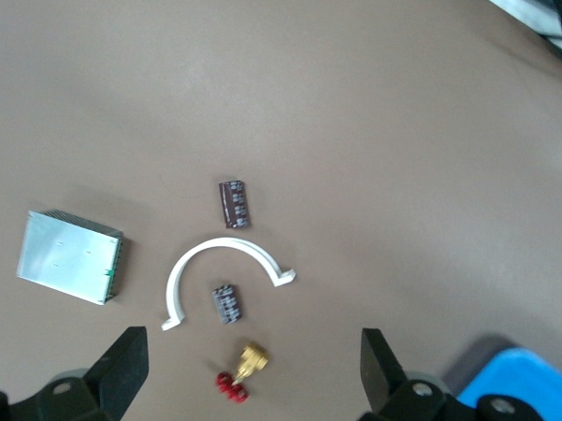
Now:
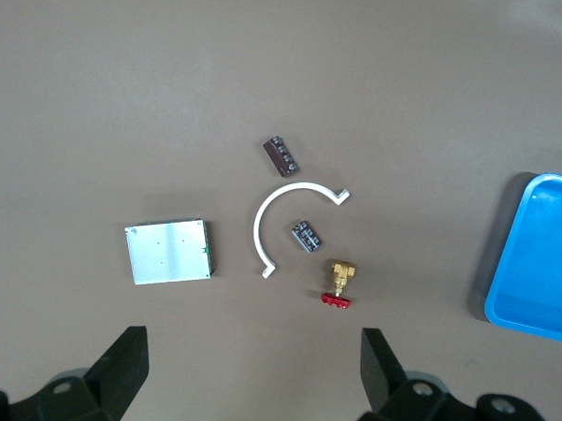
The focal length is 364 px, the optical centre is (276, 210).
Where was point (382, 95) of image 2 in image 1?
[377, 184]
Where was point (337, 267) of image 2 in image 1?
[248, 351]
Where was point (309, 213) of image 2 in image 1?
[243, 279]
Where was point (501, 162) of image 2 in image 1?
[480, 314]
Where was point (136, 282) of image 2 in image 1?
[20, 274]
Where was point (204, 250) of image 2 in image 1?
[107, 272]
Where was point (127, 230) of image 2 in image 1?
[31, 215]
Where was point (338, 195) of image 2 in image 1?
[280, 274]
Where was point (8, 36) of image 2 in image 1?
out of view
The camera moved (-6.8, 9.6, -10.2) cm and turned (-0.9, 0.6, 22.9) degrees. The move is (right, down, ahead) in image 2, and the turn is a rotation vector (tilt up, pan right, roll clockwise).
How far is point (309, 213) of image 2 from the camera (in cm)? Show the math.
In image 1: (243, 279)
Lens distortion: small
With the camera's turn undone = (243, 279) rotated by (0.9, -0.6, -22.9) degrees = (268, 281)
Disparity in y = 281 - 213 = 68 px
Pixels from centre = 281 - 210 = 71 px
Depth = (focal length × move down - pixels from centre × move ahead) / disparity = (364 × 9.6 - 71 × (-10.2)) / 68 = (3494.4 - (-724.2)) / 68 = 4218.6 / 68 = 62.0 cm
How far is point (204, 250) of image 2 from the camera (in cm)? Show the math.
In image 1: (107, 272)
Lens distortion: small
With the camera's turn undone = (107, 272) rotated by (0.9, -0.6, -22.9) degrees = (140, 328)
Disparity in y = 328 - 250 = 78 px
Pixels from centre = 328 - 210 = 118 px
Depth = (focal length × move down - pixels from centre × move ahead) / disparity = (364 × 9.6 - 118 × (-10.2)) / 78 = (3494.4 - (-1203.6)) / 78 = 4698 / 78 = 60.2 cm
